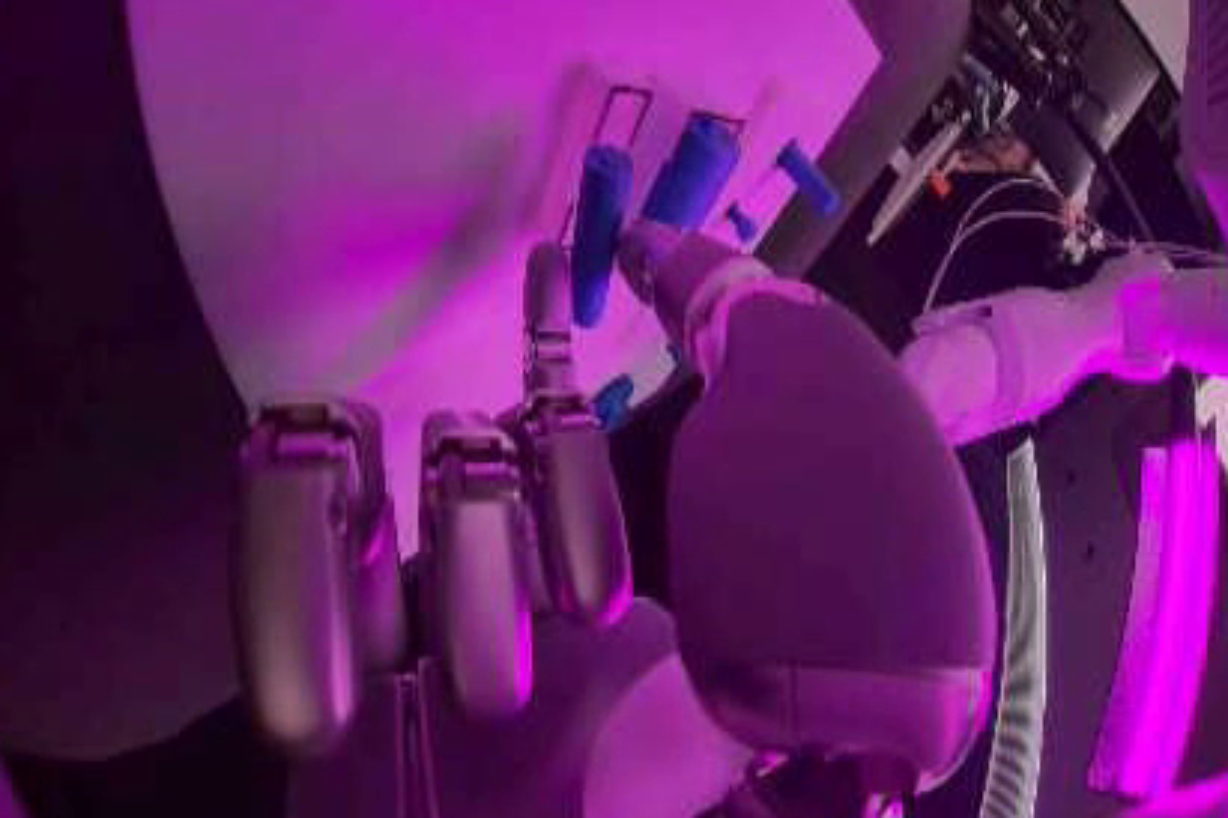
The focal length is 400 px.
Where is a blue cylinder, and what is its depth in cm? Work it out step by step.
Pixel: (706, 156)
Endpoints: (668, 161), (721, 189)
Apparent span = sqrt((721 - 668)^2 + (189 - 161)^2) = 60 px
Physical span ≈ 2.2 cm
Depth = focal length * physical span / apparent span = 400 * 2.2 / 60 = 14.7 cm
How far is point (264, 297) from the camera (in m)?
0.082
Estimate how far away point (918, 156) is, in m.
1.187
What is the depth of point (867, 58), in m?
0.233
